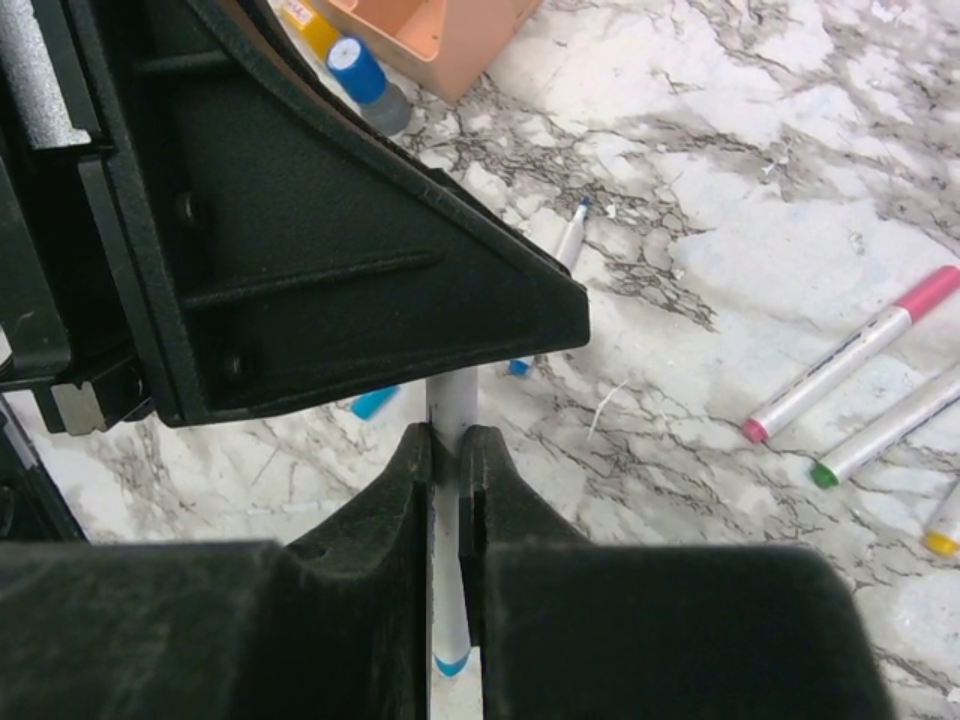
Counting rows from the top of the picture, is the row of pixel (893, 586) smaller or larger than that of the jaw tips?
The row number is larger for pixel (893, 586).
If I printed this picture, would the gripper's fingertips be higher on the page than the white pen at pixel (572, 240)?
No.
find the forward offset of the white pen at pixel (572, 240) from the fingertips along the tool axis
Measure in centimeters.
Approx. 19.1 cm.
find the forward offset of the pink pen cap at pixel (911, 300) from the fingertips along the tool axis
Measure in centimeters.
Approx. 11.6 cm.
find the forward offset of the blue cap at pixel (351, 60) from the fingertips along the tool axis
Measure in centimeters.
Approx. 28.4 cm.
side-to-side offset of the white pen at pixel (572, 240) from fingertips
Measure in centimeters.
Close to 6.2 cm right.
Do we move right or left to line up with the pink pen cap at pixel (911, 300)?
Right, no doubt.
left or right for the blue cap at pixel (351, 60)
The answer is left.
